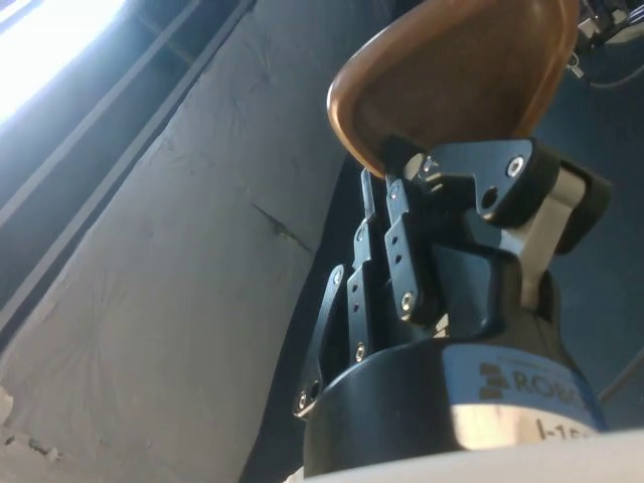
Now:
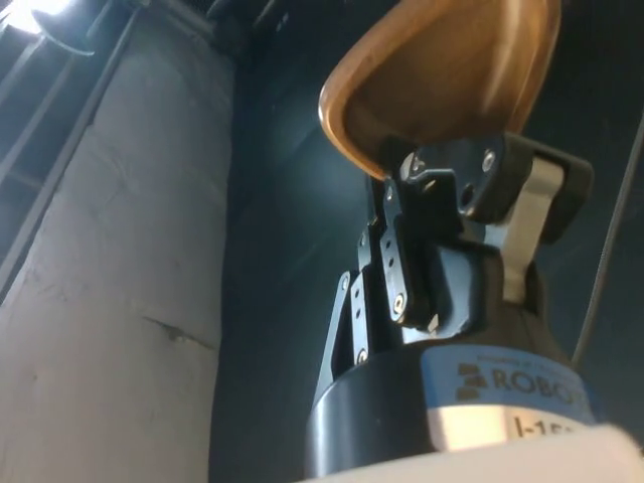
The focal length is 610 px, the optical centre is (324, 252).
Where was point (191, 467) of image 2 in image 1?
[264, 349]
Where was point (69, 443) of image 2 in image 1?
[167, 298]
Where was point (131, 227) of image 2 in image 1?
[263, 120]
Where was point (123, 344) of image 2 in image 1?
[231, 226]
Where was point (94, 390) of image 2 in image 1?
[197, 259]
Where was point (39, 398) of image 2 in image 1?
[150, 253]
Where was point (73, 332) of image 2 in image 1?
[191, 203]
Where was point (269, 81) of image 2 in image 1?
out of view
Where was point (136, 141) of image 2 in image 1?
[288, 36]
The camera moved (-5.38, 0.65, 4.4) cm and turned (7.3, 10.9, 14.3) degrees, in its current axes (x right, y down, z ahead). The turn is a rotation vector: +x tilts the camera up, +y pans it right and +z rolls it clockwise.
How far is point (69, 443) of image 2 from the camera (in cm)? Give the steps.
Same point in image 1: (167, 298)
Lens distortion: small
Without the rotation = (167, 298) rotated by (-7.3, -10.9, -14.3) degrees = (60, 439)
Shift in x = 60 - 69 = -9 px, too small to triangulate
Depth by eye ≈ 172.7 cm
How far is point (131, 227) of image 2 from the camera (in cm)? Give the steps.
Same point in image 1: (263, 120)
Lens distortion: small
Without the rotation = (263, 120) rotated by (-7.3, -10.9, -14.3) degrees = (123, 229)
Shift in x = 123 - 131 = -8 px, too small to triangulate
Depth by eye ≈ 259.0 cm
